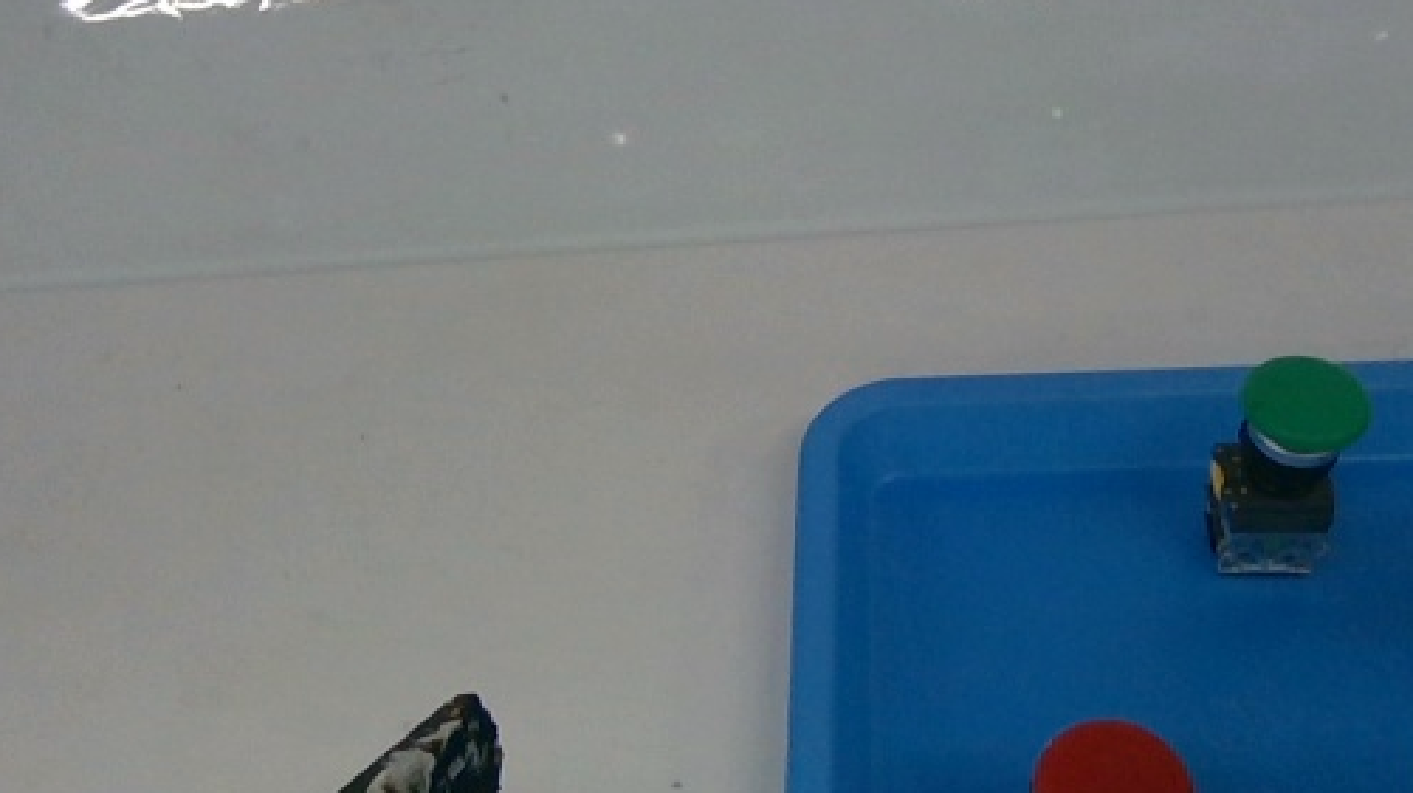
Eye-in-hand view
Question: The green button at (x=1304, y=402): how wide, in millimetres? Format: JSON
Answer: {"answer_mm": 38}

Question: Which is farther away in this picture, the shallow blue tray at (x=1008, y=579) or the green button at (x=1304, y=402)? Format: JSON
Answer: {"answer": "shallow blue tray"}

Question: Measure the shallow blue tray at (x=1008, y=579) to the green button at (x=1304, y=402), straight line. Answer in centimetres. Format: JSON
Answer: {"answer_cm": 11.4}

